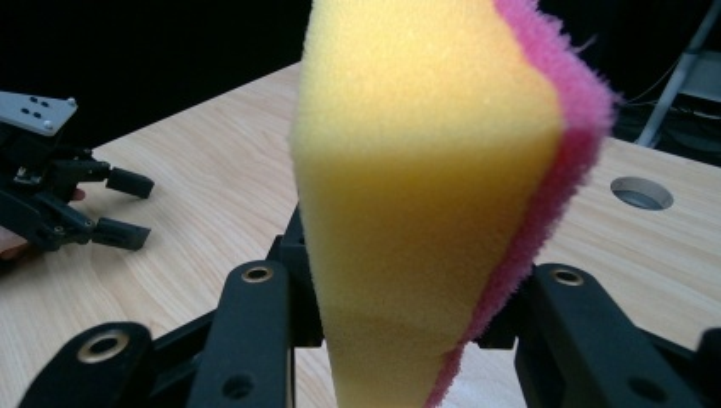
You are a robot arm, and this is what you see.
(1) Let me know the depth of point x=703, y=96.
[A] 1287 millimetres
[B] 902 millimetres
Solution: A
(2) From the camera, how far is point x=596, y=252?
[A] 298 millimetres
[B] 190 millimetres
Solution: A
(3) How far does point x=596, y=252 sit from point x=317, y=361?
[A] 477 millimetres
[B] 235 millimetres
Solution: B
